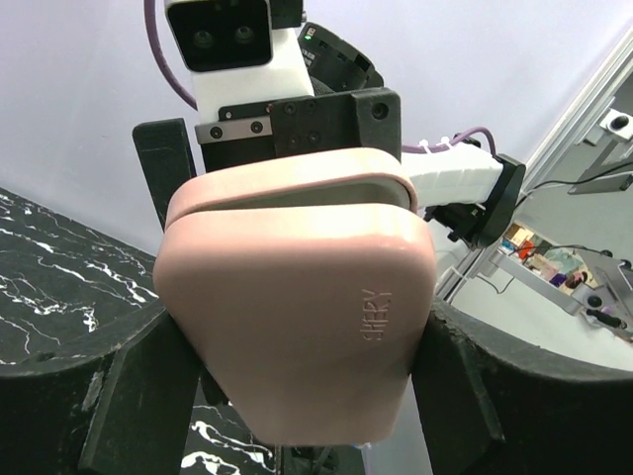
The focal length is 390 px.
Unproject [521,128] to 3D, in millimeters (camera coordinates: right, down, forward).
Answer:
(406, -214, 735)

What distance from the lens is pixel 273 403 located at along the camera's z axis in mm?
140

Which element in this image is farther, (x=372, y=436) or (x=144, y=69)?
(x=144, y=69)

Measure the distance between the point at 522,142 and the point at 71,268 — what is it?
0.824 metres

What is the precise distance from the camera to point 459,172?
1.307ft

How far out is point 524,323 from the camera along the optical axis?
102.43 inches

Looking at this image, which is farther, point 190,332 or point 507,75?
point 507,75

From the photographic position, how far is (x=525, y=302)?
2613 mm

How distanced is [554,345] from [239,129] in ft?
9.362

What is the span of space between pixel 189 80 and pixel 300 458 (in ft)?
2.027

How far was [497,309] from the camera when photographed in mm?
2753

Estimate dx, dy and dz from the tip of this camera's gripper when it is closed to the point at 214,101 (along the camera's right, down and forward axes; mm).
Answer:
(-46, -88, 43)

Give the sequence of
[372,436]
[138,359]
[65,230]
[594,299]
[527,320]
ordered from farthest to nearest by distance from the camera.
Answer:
[527,320], [594,299], [65,230], [372,436], [138,359]

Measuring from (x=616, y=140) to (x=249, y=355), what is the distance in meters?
0.863

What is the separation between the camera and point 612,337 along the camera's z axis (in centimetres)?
221.6

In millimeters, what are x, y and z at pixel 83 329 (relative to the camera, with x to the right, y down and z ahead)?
(-292, 115, 496)

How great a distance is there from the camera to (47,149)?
697 mm

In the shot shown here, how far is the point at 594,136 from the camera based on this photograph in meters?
0.727

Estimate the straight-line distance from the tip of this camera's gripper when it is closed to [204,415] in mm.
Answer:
406

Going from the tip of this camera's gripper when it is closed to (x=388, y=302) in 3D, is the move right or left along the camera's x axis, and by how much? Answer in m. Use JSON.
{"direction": "right", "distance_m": 0.021}

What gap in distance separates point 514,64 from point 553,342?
7.664ft

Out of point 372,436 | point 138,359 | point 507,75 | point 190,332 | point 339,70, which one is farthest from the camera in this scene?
point 507,75

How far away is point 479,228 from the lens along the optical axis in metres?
0.476

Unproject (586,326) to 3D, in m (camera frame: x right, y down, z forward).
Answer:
(1.674, 0.521, 2.319)

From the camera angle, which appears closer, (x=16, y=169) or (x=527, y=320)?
(x=16, y=169)

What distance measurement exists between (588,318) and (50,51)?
275.4cm

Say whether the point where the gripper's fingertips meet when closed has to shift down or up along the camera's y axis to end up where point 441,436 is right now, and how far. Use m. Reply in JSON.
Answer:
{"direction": "down", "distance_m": 0.033}
